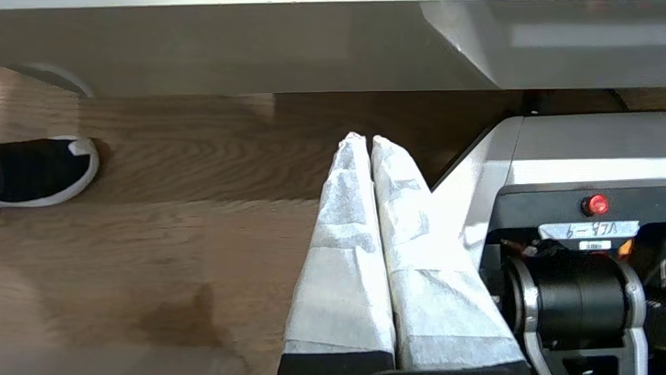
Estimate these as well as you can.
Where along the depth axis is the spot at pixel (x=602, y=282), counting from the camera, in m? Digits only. 0.634
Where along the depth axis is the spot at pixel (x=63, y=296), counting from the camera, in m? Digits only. 0.825
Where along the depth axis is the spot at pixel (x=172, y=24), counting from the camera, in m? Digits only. 0.274
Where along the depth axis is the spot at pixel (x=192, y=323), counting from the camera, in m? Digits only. 0.829
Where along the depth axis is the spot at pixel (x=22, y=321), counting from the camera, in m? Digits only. 0.823
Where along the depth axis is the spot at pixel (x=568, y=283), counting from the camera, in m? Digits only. 0.636
